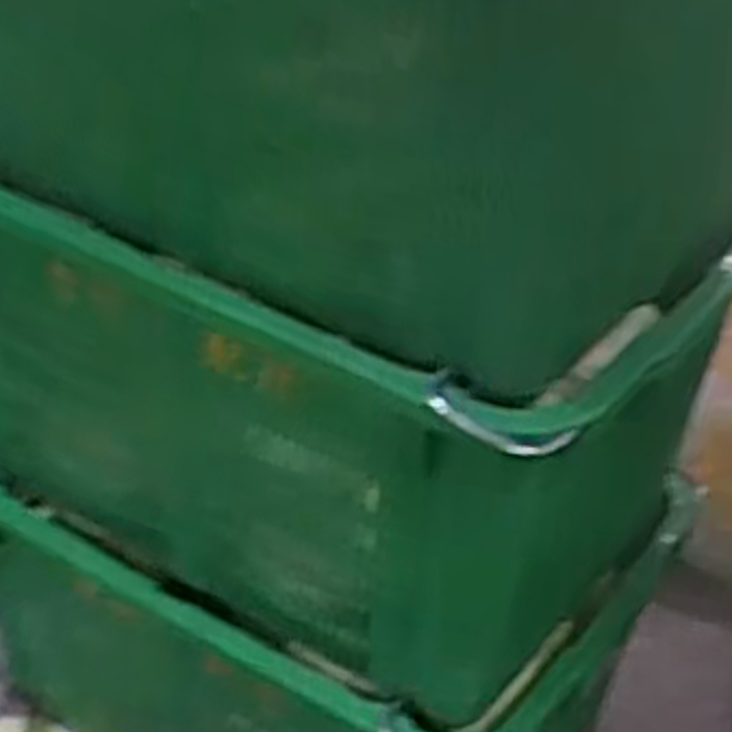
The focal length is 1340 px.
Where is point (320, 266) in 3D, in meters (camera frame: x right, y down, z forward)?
(-0.033, -0.071, 0.977)

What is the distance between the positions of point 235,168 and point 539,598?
0.57m

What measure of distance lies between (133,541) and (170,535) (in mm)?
60

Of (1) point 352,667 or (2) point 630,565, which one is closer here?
(1) point 352,667

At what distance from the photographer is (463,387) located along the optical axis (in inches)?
36.40

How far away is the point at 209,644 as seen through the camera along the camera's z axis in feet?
3.87

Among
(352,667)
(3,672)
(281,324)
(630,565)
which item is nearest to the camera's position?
(281,324)

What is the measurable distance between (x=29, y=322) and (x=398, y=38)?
0.49m

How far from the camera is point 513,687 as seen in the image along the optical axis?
1.17m

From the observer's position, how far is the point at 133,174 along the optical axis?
99.8cm

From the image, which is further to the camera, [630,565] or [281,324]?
[630,565]

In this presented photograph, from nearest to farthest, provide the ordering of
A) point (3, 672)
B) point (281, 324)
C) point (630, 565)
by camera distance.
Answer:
point (281, 324) → point (630, 565) → point (3, 672)

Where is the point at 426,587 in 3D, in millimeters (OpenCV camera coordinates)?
(56, 204, 1219)

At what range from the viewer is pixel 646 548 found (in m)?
1.32

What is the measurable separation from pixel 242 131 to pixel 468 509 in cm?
39.7

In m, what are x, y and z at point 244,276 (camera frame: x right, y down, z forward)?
(-0.090, -0.065, 1.007)

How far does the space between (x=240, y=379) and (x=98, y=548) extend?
0.28m

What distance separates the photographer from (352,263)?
0.97 meters

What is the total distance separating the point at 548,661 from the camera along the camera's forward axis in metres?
1.20

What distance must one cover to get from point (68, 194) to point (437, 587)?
0.48m

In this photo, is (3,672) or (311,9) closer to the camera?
(311,9)

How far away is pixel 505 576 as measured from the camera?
1231 mm

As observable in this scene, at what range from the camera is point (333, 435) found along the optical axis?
3.447 ft
